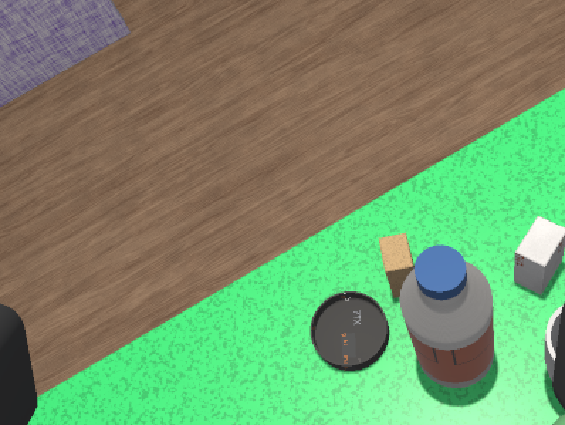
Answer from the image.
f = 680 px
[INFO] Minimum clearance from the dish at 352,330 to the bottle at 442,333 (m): 0.023 m
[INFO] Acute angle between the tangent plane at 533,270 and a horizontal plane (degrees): 90°
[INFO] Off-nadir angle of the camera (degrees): 33°
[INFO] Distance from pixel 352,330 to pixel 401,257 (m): 0.079 m
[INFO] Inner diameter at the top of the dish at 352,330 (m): 0.060 m
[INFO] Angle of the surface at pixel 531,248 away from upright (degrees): 90°
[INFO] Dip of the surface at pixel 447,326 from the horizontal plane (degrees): 62°
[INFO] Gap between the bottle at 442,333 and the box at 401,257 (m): 0.026 m
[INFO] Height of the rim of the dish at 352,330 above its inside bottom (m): 0.011 m
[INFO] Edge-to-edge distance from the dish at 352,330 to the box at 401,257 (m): 0.014 m
